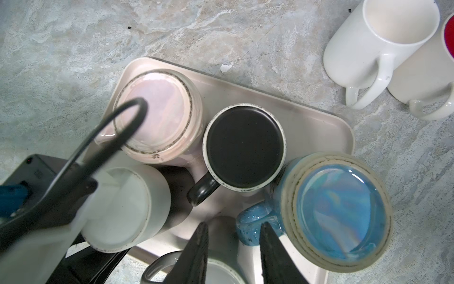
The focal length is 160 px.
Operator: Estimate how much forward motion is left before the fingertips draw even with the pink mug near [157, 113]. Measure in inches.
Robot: 3.1 in
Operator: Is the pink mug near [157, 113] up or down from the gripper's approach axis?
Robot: up
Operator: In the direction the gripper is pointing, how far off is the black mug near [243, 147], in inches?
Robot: 3.0 in
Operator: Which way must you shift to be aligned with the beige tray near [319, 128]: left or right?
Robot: right
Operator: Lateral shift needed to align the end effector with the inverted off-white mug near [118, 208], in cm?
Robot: left by 10.3 cm
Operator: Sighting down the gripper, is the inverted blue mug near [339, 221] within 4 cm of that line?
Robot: no
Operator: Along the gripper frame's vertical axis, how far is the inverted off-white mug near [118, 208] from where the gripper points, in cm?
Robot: down by 2.7 cm
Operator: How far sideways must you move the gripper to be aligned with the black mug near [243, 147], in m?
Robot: right by 0.011 m
